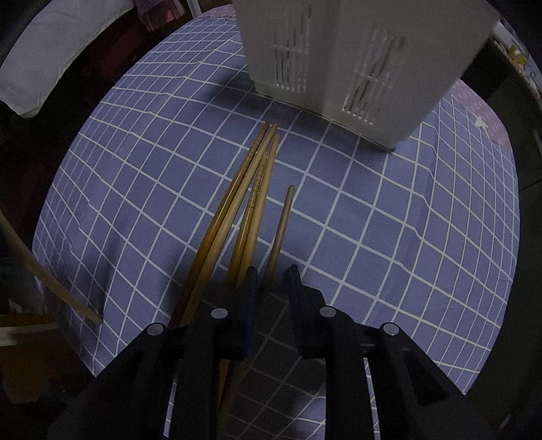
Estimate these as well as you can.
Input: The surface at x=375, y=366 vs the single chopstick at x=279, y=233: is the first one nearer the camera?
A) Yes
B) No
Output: A
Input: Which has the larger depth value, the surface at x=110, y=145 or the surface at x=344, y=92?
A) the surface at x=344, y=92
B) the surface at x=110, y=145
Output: B
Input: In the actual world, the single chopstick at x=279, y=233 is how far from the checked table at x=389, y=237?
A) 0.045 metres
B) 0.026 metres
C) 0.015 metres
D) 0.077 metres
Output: D
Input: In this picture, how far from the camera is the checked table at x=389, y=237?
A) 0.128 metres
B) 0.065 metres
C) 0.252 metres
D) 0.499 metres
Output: A
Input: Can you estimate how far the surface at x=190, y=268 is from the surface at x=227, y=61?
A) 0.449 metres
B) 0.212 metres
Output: B
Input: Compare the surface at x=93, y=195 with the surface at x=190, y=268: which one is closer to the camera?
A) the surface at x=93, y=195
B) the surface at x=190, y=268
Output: B
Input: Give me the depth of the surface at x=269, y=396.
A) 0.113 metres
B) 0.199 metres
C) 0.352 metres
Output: A
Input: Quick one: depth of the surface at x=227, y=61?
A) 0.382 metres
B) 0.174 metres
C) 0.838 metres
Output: B
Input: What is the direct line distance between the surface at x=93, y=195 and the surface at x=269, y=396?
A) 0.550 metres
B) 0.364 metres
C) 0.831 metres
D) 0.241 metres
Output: D
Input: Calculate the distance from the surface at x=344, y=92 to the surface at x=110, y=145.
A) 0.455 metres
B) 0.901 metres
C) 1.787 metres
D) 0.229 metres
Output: D
